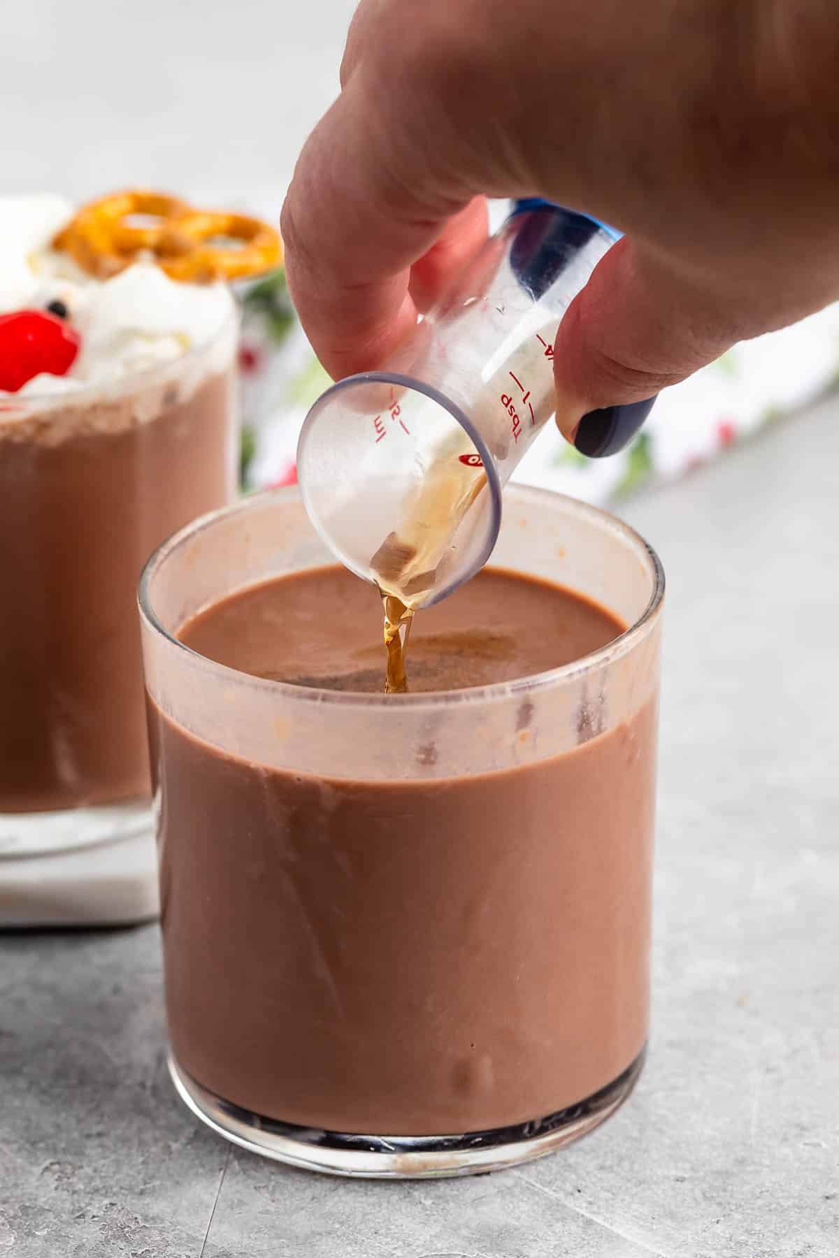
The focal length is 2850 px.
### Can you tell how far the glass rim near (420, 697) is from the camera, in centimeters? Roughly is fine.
Depth: 44cm.

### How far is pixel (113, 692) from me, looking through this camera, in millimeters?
Roughly 548mm from the viewpoint.

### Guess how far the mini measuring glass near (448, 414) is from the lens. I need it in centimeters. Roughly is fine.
The mini measuring glass near (448, 414) sits about 45cm away.

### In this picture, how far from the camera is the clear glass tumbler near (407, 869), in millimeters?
448mm, roughly.

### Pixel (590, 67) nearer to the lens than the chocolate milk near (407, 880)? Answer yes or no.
yes

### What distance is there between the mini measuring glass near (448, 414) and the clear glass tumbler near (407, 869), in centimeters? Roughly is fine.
It's about 7cm.

